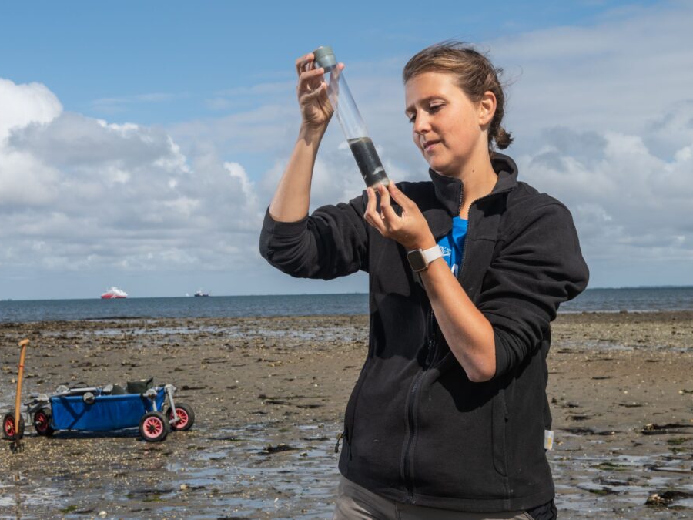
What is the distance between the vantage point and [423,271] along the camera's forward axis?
221cm

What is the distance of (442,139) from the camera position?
251cm

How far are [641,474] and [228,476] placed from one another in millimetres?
4034

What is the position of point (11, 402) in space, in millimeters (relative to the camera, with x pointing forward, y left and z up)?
(15368, 6083, -2585)

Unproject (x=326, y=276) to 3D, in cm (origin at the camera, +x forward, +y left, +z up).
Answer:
(283, 7, -6)

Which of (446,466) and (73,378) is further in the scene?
(73,378)

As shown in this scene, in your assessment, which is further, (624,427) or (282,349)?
(282,349)

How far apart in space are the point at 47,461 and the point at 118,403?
1.23m

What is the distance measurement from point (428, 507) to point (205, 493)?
5.95 meters

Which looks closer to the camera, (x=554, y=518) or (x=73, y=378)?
(x=554, y=518)

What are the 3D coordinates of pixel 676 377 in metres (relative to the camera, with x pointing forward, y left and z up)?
(16.42, -6.24, -2.22)

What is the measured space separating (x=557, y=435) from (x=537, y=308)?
27.9 feet

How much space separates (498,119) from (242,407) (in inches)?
457

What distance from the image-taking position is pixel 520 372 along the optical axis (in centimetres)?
240

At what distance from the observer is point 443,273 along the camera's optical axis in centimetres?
220

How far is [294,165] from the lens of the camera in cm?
264

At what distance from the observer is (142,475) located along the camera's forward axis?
28.6ft

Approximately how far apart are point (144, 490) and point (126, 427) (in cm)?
277

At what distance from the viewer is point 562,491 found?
25.3ft

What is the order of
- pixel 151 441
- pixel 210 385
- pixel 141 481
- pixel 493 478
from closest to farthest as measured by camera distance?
pixel 493 478 → pixel 141 481 → pixel 151 441 → pixel 210 385

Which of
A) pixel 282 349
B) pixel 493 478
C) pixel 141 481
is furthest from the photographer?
pixel 282 349

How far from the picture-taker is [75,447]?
1041 cm

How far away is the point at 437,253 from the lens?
2.22 metres
